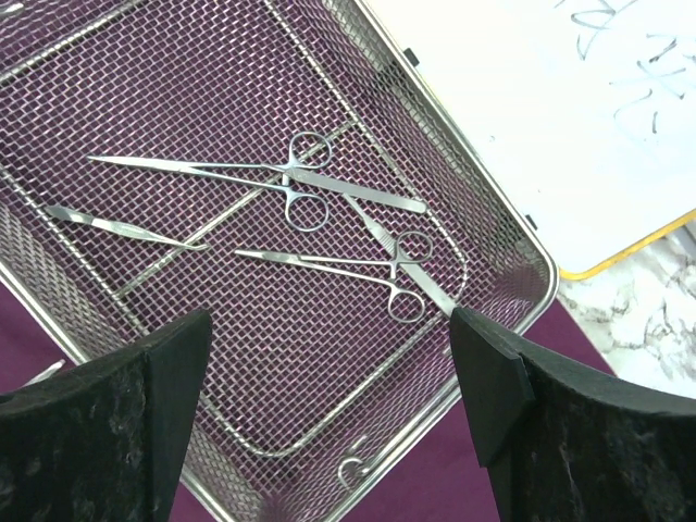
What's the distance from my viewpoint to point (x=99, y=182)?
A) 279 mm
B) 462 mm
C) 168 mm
A) 279 mm
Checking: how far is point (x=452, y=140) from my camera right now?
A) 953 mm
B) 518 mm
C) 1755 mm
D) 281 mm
D) 281 mm
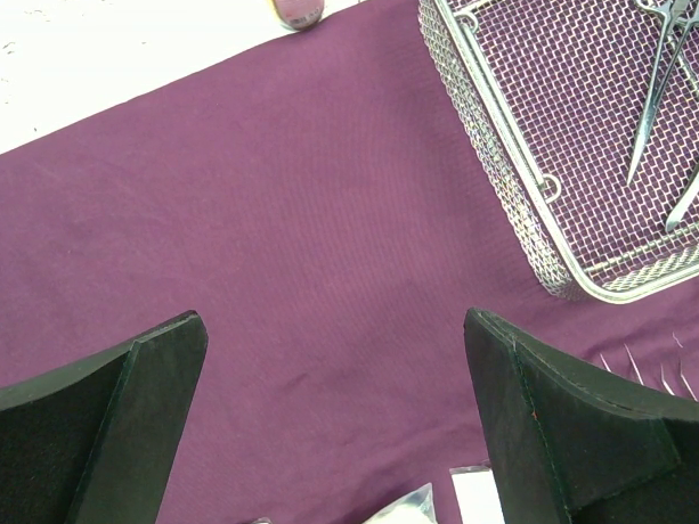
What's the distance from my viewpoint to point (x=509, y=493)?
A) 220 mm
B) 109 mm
B) 109 mm
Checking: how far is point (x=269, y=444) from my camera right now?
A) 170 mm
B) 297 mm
B) 297 mm
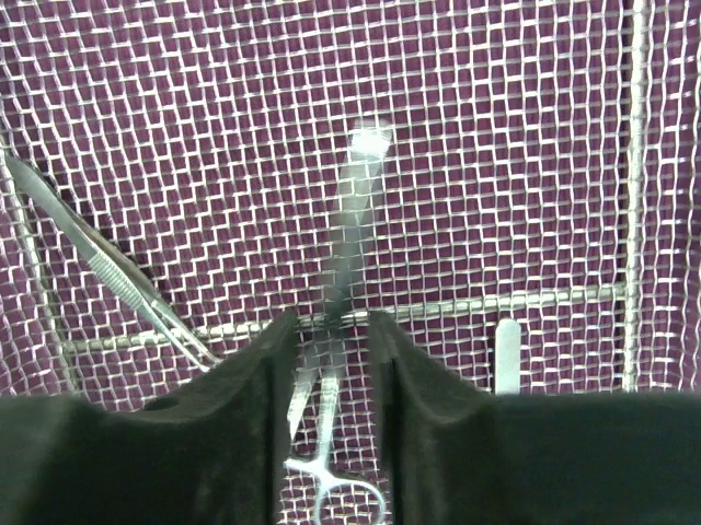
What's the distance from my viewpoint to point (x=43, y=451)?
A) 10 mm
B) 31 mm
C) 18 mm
B) 31 mm
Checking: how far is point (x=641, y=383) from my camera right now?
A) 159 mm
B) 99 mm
A) 159 mm
